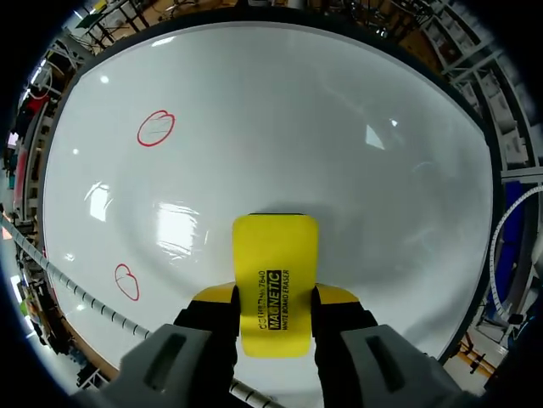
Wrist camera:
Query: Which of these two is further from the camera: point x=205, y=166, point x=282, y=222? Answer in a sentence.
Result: Between point x=205, y=166 and point x=282, y=222, the object deeper in the scene is point x=205, y=166.
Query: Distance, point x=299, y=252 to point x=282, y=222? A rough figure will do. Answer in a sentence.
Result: The estimated distance from point x=282, y=222 to point x=299, y=252 is 2 cm.
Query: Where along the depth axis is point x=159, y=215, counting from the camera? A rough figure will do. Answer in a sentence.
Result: Relative to the camera, point x=159, y=215 sits at a depth of 12 cm.
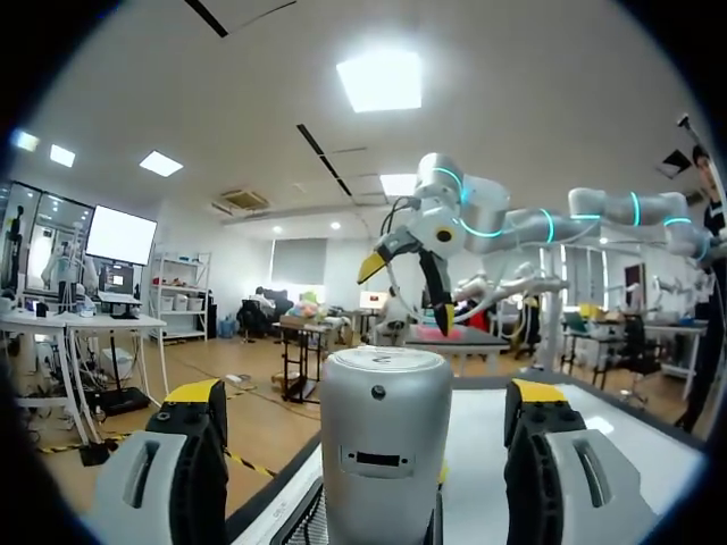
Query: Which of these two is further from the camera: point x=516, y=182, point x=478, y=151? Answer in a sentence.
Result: Between point x=516, y=182 and point x=478, y=151, the object deeper in the scene is point x=516, y=182.
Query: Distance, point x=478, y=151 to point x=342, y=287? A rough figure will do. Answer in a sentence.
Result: The estimated distance from point x=342, y=287 to point x=478, y=151 is 364 cm.
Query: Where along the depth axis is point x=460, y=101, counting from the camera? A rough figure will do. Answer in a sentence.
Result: Relative to the camera, point x=460, y=101 sits at a depth of 152 cm.
